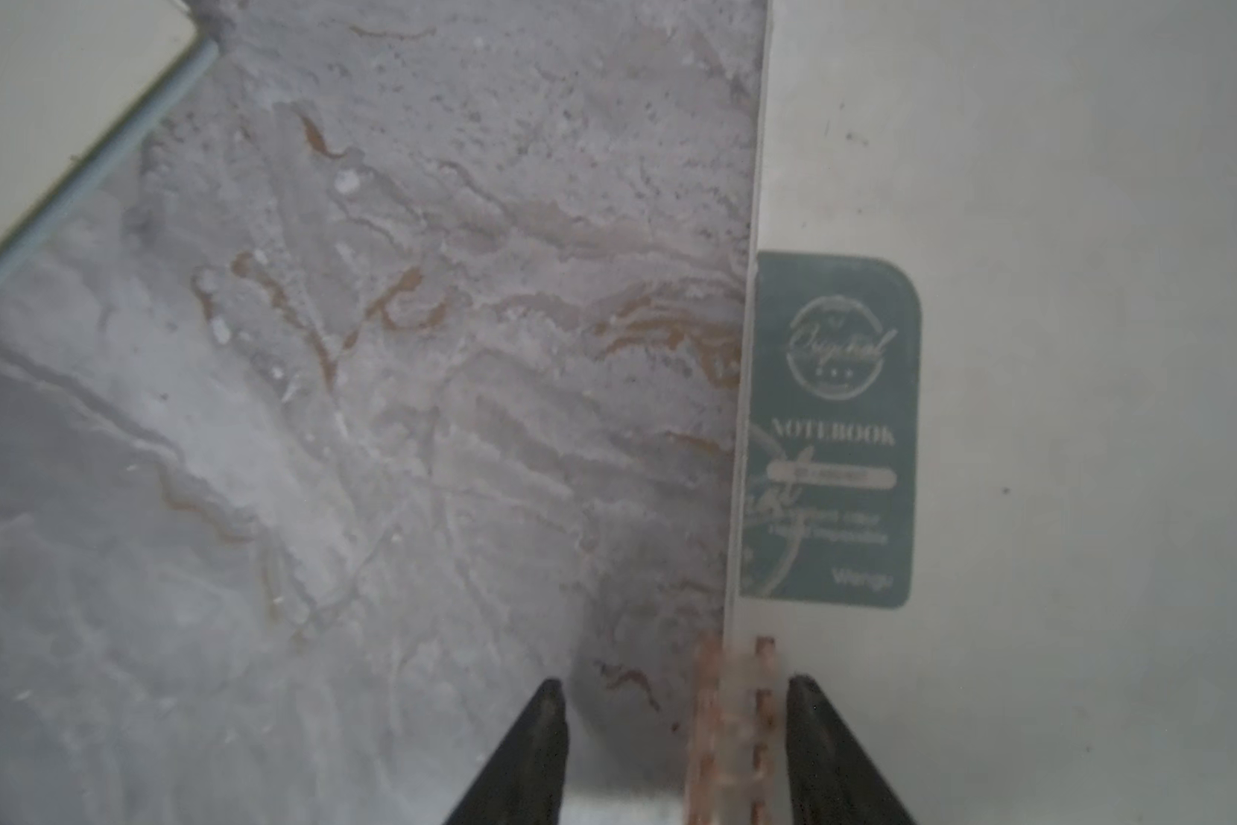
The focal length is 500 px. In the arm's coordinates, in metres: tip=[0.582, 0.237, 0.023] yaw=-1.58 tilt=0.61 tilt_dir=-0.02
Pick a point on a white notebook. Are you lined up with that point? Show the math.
White notebook: pixel (1077, 505)
Spot straight below the gripper: (683, 697)
Error right in the picture ≈ 0.078 m
Error up in the picture ≈ 0.037 m
Picture right, in the arm's axes = (cos(yaw), sin(yaw)) = (cos(-1.58), sin(-1.58)) = (-0.009, -1.000)
Picture up, in the arm's axes = (-sin(yaw), cos(yaw)) = (1.000, -0.009)
Move = error right × picture right + error up × picture up = 0.078 × (-0.009, -1.000) + 0.037 × (1.000, -0.009) = (0.036, -0.078) m
Target = tip + move = (0.582, 0.237) + (0.036, -0.078) = (0.618, 0.159) m
Distance to move = √(0.036² + (-0.078)²) = 0.086 m
Lined up (within 0.02 m)? 0.086 ≥ 0.02, so no
